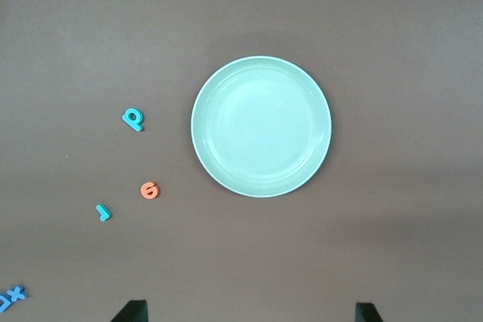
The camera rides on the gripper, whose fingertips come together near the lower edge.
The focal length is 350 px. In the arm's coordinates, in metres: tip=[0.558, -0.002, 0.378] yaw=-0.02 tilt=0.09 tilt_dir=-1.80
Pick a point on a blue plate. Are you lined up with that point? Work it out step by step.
Blue plate: pixel (261, 117)
Going straight down, the gripper lands at: (273, 170)
Error right in the picture ≈ -0.017 m
Error up in the picture ≈ 0.079 m
Picture right, in the arm's axes = (cos(yaw), sin(yaw)) = (cos(-0.02), sin(-0.02)) = (1.000, -0.020)
Picture up, in the arm's axes = (-sin(yaw), cos(yaw)) = (0.020, 1.000)
Move = error right × picture right + error up × picture up = -0.017 × (1.000, -0.020) + 0.079 × (0.020, 1.000) = (-0.015, 0.079) m
Target = tip + move = (0.558, -0.002) + (-0.015, 0.079) = (0.543, 0.077) m
Distance to move = √((-0.015)² + 0.079²) = 0.080 m
Lined up (within 0.02 m)? 0.080 ≥ 0.02, so no
